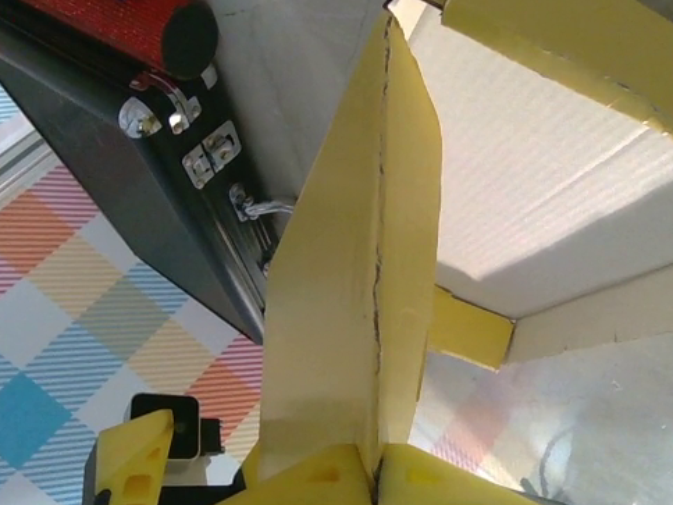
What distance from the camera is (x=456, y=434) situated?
1.823ft

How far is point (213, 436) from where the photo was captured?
0.34 m

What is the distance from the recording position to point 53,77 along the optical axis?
325 millimetres

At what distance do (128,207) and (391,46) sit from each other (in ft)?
1.26

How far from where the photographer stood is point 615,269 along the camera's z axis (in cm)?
22.6

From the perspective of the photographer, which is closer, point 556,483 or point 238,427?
point 556,483

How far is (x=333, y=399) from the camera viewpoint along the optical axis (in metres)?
0.11

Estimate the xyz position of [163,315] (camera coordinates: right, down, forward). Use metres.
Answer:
(-0.244, 0.089, 0.784)

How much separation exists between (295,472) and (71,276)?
2.527 ft

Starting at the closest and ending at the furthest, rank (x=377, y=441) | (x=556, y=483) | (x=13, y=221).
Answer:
(x=377, y=441) < (x=556, y=483) < (x=13, y=221)

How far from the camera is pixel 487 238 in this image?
0.883ft

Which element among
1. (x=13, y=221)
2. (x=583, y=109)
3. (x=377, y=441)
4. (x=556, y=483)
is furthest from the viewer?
(x=13, y=221)

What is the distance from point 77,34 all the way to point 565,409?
381mm

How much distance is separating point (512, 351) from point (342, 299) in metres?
0.23

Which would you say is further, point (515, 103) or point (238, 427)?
point (238, 427)

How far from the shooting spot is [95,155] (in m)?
0.39

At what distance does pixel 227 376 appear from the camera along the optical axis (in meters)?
0.79

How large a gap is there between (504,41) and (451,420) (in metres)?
0.48

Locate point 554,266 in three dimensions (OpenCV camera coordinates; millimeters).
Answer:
(102, 7, 251)

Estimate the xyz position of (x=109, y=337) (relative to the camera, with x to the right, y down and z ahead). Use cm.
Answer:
(-31.0, 11.6, 75.7)

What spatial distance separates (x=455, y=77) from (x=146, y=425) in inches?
7.57

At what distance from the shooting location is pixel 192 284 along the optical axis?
1.663 ft

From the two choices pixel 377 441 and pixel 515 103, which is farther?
pixel 515 103
